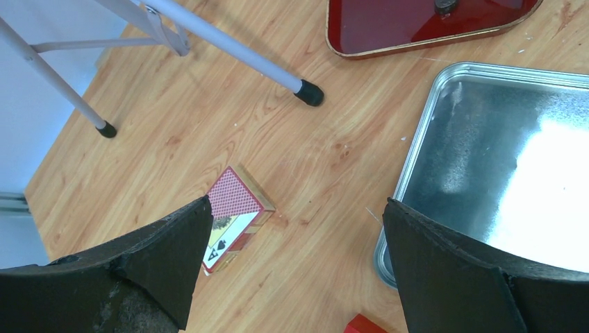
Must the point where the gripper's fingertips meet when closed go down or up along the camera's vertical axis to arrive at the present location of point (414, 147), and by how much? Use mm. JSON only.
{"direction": "up", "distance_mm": 35}

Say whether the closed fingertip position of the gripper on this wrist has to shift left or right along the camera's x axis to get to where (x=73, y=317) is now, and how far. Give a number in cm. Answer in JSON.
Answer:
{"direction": "left", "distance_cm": 4.3}

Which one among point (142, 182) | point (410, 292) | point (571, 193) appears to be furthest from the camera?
point (142, 182)

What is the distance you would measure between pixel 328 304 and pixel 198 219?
0.576ft

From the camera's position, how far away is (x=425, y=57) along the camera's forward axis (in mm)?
259

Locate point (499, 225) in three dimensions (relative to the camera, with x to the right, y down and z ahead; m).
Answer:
(0.142, 0.040, 0.212)

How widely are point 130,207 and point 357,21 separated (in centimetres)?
35.8

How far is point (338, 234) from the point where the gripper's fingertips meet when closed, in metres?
0.128

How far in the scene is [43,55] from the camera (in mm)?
436

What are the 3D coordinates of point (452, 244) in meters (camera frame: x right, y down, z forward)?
(0.046, 0.023, 0.090)

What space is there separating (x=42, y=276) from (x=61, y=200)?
1.768ft

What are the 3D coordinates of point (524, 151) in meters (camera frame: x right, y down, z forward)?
(0.161, -0.013, 0.213)

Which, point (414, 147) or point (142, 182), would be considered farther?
point (142, 182)

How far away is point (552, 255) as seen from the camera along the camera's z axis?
0.197m

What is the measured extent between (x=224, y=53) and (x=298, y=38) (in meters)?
0.103

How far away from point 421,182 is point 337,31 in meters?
0.169

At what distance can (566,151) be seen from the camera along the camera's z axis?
0.666 ft

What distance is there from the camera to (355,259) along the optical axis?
10.04 inches

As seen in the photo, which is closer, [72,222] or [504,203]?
[504,203]

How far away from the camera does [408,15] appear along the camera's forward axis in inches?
10.59

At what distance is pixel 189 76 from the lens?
390 millimetres

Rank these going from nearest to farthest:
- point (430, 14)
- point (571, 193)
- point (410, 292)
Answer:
point (410, 292) → point (571, 193) → point (430, 14)

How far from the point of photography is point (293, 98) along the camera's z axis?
0.312m

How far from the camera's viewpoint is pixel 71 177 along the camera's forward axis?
1.545 ft

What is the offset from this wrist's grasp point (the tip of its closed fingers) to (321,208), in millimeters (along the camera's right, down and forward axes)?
(22, 19, 127)

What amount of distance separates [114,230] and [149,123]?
0.500ft
